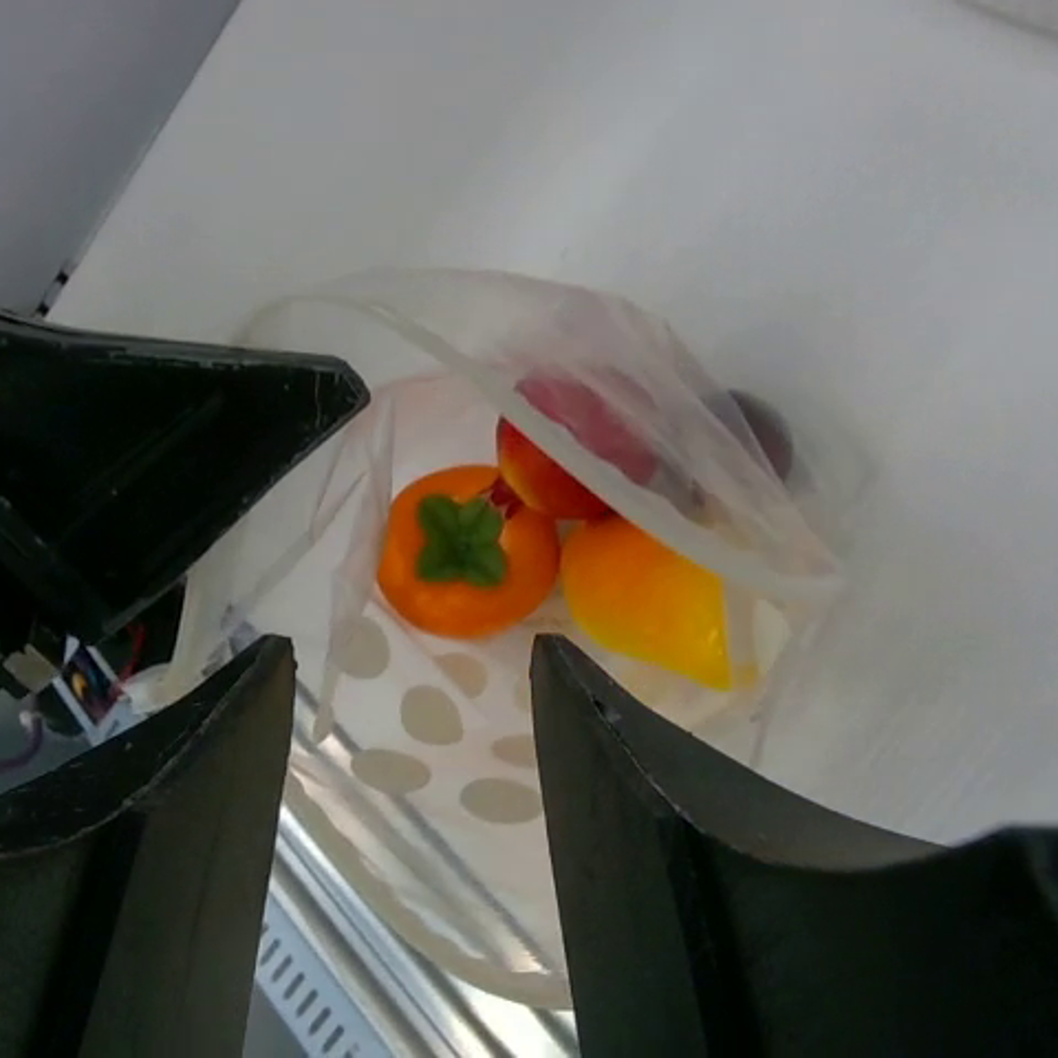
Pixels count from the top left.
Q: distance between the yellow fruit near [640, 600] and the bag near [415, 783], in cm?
17.8
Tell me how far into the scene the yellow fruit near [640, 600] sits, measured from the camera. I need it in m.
0.327
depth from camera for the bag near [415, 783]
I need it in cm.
44.3
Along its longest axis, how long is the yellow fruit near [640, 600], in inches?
3.0
